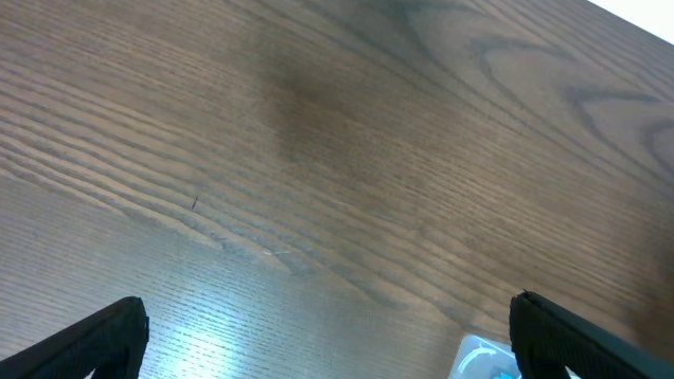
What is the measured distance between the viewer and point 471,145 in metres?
0.322

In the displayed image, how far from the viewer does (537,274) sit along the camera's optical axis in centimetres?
32.7

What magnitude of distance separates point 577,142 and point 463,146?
12.5 cm

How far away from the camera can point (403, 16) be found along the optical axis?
317 mm

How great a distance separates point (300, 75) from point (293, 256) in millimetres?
155

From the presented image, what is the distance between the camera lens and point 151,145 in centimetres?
27.5

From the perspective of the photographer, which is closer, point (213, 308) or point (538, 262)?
point (213, 308)

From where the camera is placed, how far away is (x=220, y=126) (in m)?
0.285

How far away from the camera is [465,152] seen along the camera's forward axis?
0.320 meters

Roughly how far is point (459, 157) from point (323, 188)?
0.131 metres

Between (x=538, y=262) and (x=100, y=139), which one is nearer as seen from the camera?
(x=100, y=139)

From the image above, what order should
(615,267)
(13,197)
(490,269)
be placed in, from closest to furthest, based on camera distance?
(13,197) → (490,269) → (615,267)

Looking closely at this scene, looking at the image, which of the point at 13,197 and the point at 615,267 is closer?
the point at 13,197

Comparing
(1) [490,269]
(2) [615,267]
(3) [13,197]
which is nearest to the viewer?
(3) [13,197]

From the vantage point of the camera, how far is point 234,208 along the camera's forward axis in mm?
284

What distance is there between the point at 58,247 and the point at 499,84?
0.403 m

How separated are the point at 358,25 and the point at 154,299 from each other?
28.8cm

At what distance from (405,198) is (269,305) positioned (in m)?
0.148

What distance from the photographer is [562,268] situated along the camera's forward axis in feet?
1.088

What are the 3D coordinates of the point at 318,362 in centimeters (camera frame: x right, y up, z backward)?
(-1.6, -14.6, -28.9)

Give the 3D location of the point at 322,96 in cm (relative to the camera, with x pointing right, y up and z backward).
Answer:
(-1.2, 8.1, -30.0)

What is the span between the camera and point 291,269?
11.38 inches

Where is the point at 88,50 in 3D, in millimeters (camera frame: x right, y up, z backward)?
(-196, 110, -271)
